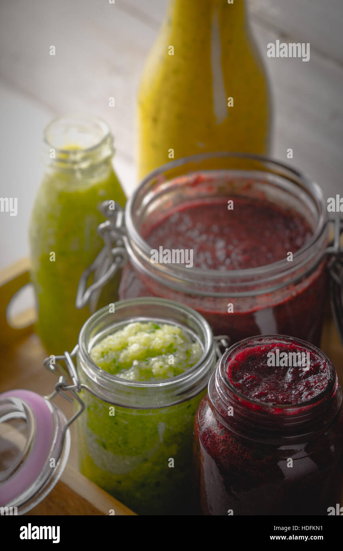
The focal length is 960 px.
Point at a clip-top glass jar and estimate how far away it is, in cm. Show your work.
Pixel: (142, 414)
Endpoints: (142, 298), (142, 513)
Size in pixels = 513 - 298 = 215 px
Real size ~ 11.2 cm
Depth = focal length * real size / size in pixels = 960 * 11.2 / 215 = 50.0 cm
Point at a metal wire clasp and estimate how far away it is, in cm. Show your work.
Pixel: (104, 258)
Endpoints: (90, 310), (119, 205)
Size in pixels = sqrt((119 - 90)**2 + (310 - 205)**2) = 109 px
Real size ~ 6.7 cm
Depth = focal length * real size / size in pixels = 960 * 6.7 / 109 = 59.0 cm
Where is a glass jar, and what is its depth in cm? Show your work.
Pixel: (70, 223)
Endpoints: (55, 352), (83, 115)
Size in pixels = sqrt((83 - 55)**2 + (352 - 115)**2) = 239 px
Real size ~ 15.3 cm
Depth = focal length * real size / size in pixels = 960 * 15.3 / 239 = 61.5 cm
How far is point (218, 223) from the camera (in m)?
0.608
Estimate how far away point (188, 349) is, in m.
0.503
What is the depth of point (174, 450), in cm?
50.2
